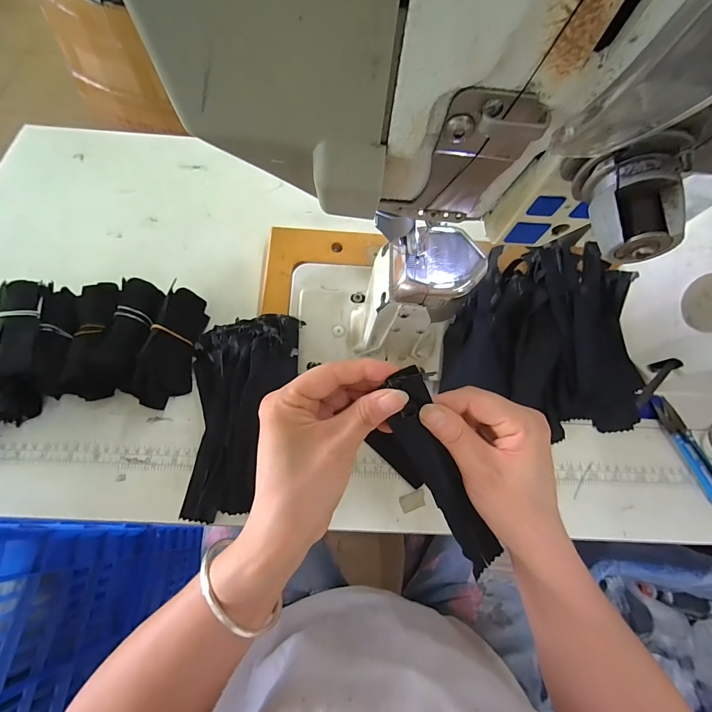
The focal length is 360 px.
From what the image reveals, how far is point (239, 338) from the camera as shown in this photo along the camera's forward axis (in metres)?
0.340

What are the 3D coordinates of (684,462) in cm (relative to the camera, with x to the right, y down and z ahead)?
(35.7, 11.6, 39.1)

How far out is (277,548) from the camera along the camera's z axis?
8.20 inches

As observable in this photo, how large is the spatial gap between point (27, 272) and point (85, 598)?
0.456m

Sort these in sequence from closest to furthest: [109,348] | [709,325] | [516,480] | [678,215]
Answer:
[678,215] < [516,480] < [709,325] < [109,348]

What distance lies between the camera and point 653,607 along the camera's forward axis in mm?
651

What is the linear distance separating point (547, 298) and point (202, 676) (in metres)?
0.438

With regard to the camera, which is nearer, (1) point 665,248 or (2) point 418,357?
(1) point 665,248

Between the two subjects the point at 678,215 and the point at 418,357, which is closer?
the point at 678,215

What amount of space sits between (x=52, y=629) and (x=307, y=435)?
0.511 m

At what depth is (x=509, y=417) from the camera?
0.221m

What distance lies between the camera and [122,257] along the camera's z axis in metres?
0.471

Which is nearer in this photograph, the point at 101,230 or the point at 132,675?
the point at 132,675

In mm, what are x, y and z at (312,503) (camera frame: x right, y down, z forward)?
(-26, 87, 212)

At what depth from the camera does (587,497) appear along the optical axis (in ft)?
1.228

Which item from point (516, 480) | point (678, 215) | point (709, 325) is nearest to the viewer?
point (678, 215)

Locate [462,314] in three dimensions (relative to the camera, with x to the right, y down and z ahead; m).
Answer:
(0.115, -0.045, 0.391)

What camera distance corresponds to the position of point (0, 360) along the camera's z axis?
338mm

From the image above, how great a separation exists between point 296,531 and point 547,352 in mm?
324

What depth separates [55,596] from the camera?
452 millimetres

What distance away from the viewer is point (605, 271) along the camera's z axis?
40.1cm

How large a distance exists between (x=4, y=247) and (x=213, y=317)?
312 millimetres

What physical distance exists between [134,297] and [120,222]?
0.166 metres
